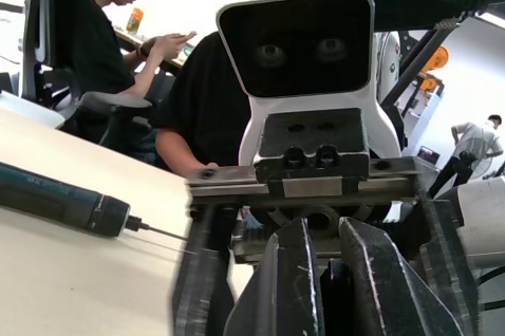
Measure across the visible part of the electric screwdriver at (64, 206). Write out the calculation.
Actual size ≈ 3.9 cm
Edge pixels: (60, 223), (71, 184)
Apparent size = √((71 - 60)² + (223 - 184)²) = 41 px
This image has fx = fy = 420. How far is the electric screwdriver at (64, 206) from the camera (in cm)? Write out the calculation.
Depth = focal length × actual size / apparent size = 420 × 3.9 / 41 = 40.0 cm
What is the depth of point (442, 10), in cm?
11.6
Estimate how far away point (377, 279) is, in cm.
6.8
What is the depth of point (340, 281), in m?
0.078
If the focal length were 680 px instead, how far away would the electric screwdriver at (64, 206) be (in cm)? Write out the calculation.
Depth = focal length × actual size / apparent size = 680 × 3.9 / 41 = 64.7 cm
